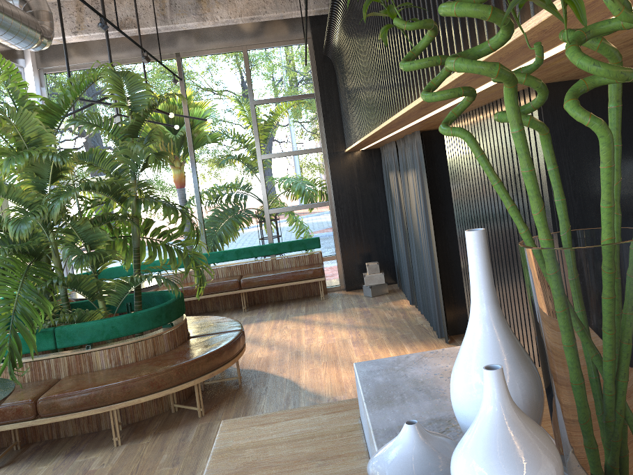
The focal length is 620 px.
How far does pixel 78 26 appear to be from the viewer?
8.14 meters

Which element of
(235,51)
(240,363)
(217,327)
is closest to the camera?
(217,327)

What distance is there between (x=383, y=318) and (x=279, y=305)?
82.3 inches

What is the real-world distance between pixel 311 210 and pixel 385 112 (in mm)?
4812

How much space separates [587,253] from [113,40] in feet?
30.0

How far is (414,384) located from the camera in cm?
150

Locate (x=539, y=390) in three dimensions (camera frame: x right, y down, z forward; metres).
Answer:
(0.36, 0.25, 1.01)

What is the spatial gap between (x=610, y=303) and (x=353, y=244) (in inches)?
325

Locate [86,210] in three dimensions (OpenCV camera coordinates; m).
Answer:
(-2.12, -0.26, 5.90)

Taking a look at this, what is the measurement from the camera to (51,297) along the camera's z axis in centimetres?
599

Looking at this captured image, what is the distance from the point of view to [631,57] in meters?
2.33

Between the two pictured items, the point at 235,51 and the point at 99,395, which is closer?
the point at 99,395

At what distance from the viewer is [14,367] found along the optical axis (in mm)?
4759

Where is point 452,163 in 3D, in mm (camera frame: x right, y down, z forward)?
(1075, -584, 4820)

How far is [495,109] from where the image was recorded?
355cm

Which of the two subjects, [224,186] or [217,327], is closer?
[217,327]

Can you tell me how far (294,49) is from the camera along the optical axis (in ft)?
29.7

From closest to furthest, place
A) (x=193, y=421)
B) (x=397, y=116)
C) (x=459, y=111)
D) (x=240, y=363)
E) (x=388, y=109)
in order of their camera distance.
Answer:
(x=459, y=111) < (x=397, y=116) < (x=388, y=109) < (x=193, y=421) < (x=240, y=363)

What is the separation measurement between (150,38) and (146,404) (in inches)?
225

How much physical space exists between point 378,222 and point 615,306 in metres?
8.25

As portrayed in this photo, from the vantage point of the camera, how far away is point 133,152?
5147mm

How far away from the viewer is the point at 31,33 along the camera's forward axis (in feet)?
21.5

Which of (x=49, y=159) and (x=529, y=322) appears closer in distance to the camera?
(x=529, y=322)
